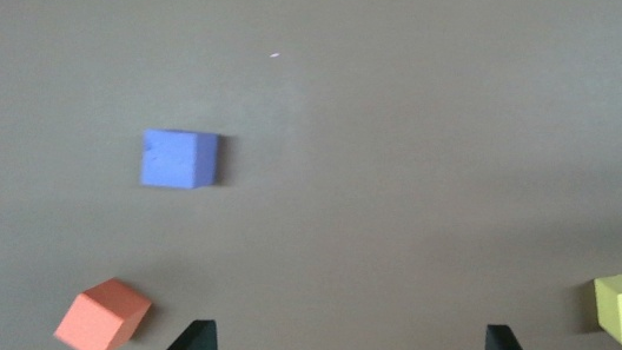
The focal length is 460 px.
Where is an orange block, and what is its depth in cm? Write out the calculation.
Location: (103, 317)
Opposite edges: (74, 300), (131, 336)
Apparent size = sqrt((131 - 74)^2 + (336 - 300)^2) = 67 px
Real size ≈ 8.1 cm
Depth = focal length * real size / apparent size = 460 * 8.1 / 67 = 55.6 cm
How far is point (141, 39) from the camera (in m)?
0.55
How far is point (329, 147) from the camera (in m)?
0.56
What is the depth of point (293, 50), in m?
0.55
